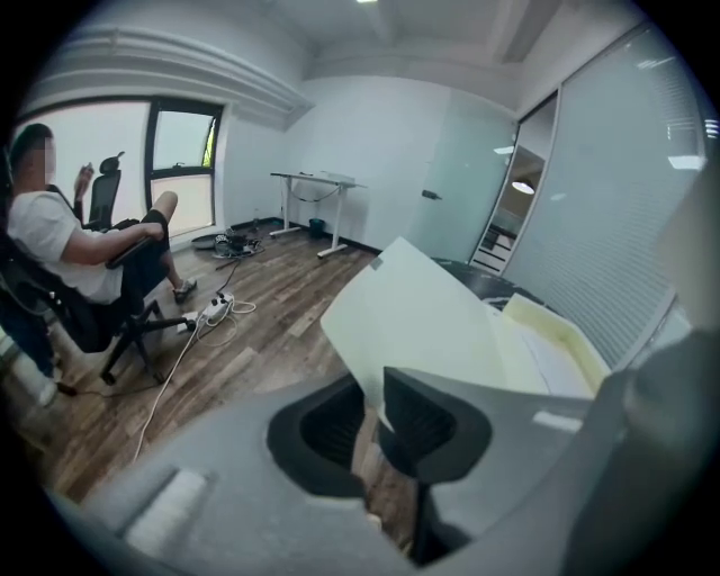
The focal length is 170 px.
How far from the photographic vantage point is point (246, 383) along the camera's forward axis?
2.205 feet

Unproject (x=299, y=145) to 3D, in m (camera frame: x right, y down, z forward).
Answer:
(-0.965, -2.057, 1.993)

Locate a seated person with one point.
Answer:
(69, 242)

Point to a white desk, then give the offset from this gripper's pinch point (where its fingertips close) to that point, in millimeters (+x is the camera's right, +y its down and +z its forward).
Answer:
(314,179), offset (-532, -1143, 1434)

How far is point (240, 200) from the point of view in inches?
75.47

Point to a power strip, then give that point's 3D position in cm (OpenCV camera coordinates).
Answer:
(213, 307), at (-105.6, 15.5, 94.4)

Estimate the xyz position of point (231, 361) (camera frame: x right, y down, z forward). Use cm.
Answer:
(-72.1, 41.1, 72.9)

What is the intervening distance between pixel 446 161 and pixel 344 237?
163.2 cm

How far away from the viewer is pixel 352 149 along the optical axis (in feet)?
6.00

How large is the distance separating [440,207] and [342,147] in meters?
1.47

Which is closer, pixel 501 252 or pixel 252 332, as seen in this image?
pixel 252 332

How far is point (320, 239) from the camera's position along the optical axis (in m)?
2.42

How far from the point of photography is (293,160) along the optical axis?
2.12 meters

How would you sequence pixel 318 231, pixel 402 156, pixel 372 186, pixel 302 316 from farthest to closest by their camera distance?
pixel 318 231, pixel 372 186, pixel 402 156, pixel 302 316

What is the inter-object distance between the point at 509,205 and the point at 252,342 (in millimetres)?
2879

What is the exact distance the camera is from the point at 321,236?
250.0 centimetres

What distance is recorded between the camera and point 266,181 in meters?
2.14

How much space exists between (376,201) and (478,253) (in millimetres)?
1542

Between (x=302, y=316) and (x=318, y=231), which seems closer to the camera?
(x=302, y=316)

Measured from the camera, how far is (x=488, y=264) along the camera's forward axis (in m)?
2.07
